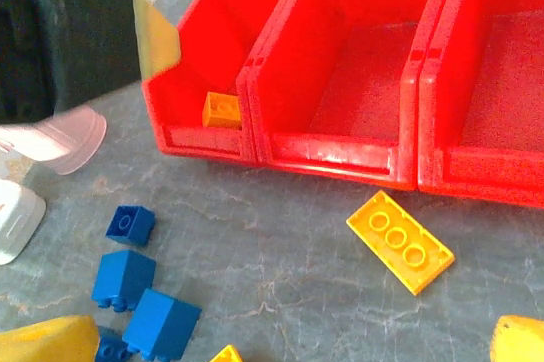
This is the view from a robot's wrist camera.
Which direction word would guide someone correctly about where the yellow brick at pixel [222, 111] is relative to the yellow lego at pixel [406, 248], right or left? Return JSON. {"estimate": "left"}
If you reflected this image in a mirror held along its side edge, would the reflection show the yellow brick at pixel [222, 111] to the right or left of the yellow lego at pixel [406, 248]? Return JSON. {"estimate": "right"}
